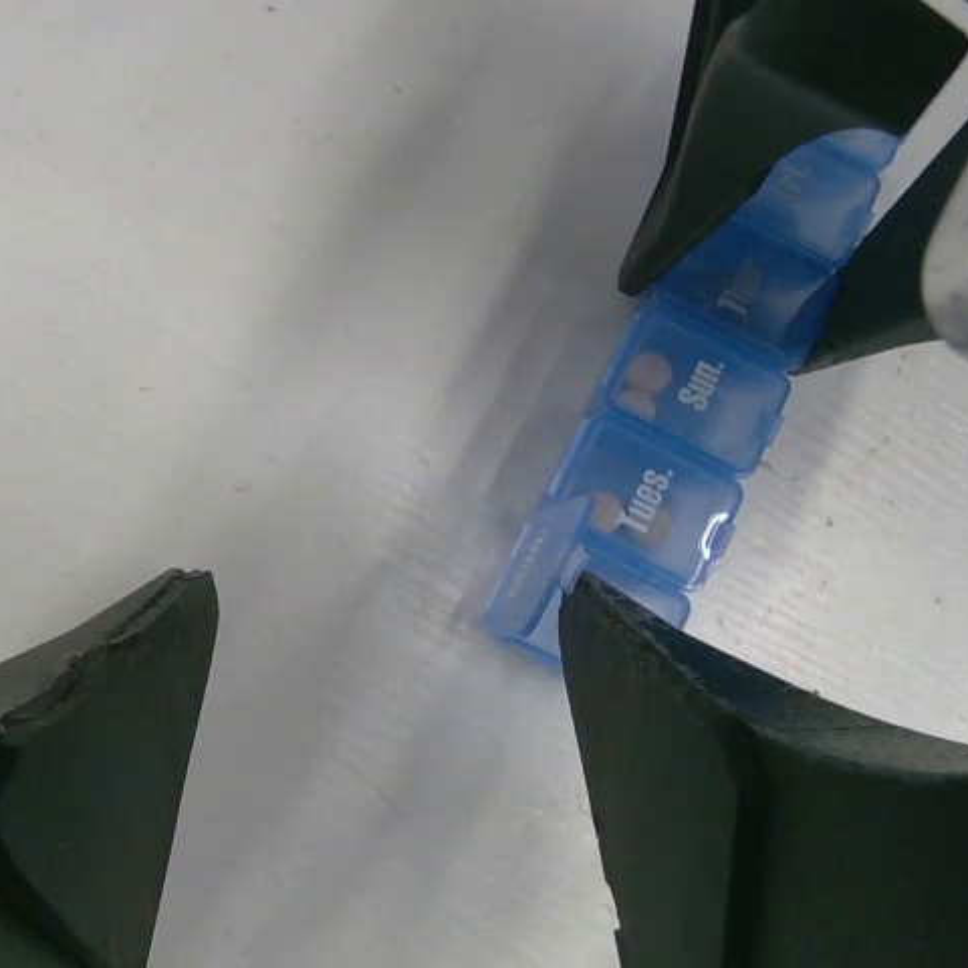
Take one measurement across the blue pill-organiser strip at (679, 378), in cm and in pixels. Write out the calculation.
Real size ≈ 4.0 cm
Opposite edges: (622, 349), (778, 430)
Size in pixels = √((778 − 622)² + (430 − 349)²) = 176 px
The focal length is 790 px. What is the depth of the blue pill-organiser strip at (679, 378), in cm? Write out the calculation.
Distance = focal length × real size / size in pixels = 790 × 4.0 / 176 = 18.0 cm
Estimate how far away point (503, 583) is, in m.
0.187
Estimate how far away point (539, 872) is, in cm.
18.3
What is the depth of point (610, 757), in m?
0.113
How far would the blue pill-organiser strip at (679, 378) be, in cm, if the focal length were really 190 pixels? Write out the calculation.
Distance = focal length × real size / size in pixels = 190 × 4.0 / 176 = 4.3 cm
